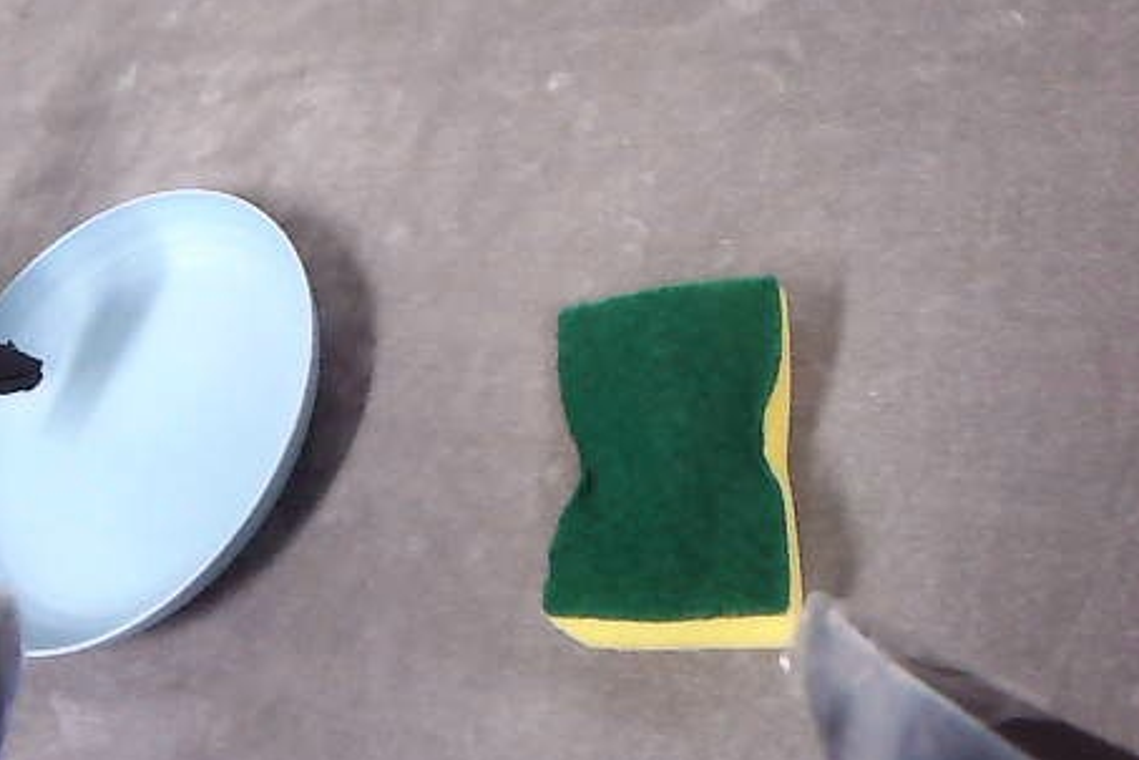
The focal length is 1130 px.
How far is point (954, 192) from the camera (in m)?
0.342
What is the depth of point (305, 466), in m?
0.421
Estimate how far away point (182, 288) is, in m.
0.486
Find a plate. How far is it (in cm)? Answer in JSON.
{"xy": [91, 494], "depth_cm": 46.1}
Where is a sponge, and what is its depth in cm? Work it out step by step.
Pixel: (675, 552)
Endpoints: (672, 288), (672, 648)
Size in pixels = 648 − 288 = 360 px
Physical size ≈ 10.3 cm
Depth = focal length × physical size ÷ size in pixels = 1130 × 10.3 ÷ 360 = 32.3 cm
